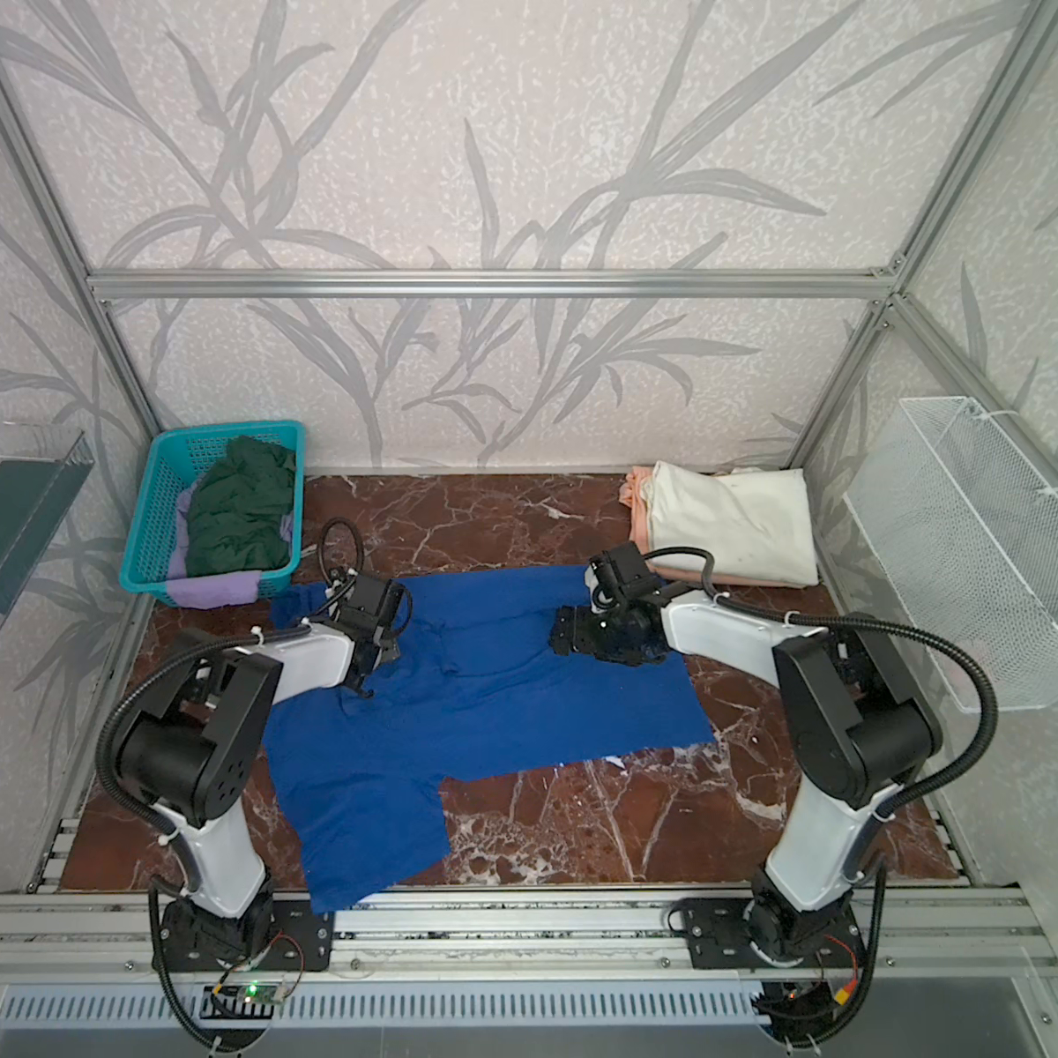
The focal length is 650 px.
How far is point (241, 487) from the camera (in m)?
1.122
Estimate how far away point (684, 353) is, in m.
1.099
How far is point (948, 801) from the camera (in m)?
0.901
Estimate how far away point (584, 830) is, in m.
0.831
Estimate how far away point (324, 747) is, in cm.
90.2
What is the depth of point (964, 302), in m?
0.880
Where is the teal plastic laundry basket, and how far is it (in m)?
(174, 457), 1.177 m
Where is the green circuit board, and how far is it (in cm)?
(225, 1002), 73.7 cm
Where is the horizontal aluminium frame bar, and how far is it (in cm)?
(826, 284), 96.6 cm
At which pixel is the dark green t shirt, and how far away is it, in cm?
(239, 509), 108.7 cm
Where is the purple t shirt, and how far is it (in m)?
(205, 592), 0.943 m
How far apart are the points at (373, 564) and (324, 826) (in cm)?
42.8
